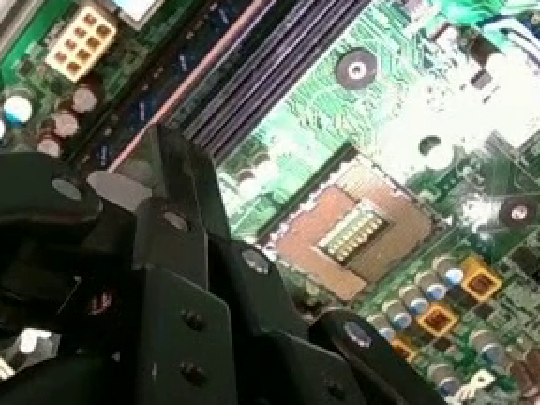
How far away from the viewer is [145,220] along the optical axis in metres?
0.118

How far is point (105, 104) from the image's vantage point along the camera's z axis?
0.664 ft

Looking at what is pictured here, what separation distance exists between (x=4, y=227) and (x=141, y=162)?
0.285ft

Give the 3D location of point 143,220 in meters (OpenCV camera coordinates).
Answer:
(-0.020, 0.003, 0.119)

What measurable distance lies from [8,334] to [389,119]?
14.7 centimetres

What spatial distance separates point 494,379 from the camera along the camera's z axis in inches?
11.27

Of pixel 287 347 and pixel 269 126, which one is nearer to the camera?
pixel 287 347

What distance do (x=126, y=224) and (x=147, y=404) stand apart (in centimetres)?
5.0

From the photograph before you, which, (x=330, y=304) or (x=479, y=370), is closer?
(x=330, y=304)

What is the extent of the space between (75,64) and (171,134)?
5.0cm

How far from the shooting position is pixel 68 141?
201 millimetres

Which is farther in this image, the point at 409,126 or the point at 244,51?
the point at 409,126

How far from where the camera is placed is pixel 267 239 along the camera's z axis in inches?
9.37

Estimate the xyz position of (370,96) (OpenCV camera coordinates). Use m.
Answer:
(0.028, -0.031, 0.223)

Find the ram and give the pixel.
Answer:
[224,29]

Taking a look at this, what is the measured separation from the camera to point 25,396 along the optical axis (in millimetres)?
76

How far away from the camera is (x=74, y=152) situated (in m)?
0.202

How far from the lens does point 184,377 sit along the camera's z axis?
3.25 inches
